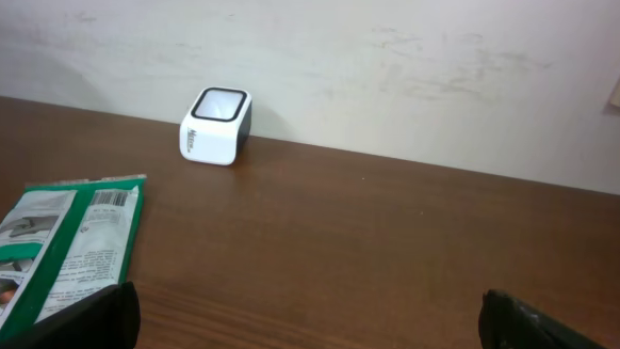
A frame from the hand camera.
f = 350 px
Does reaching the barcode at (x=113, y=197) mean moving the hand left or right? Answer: Left.
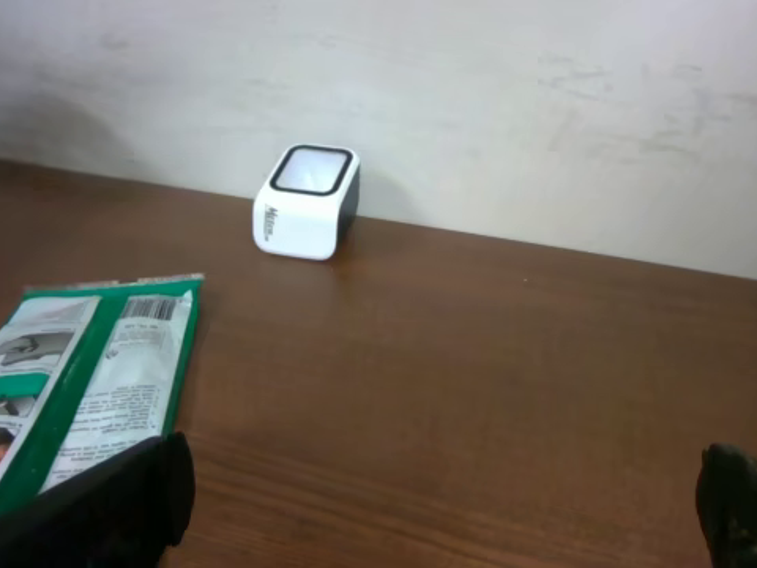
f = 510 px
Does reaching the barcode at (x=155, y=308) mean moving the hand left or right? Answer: Left.
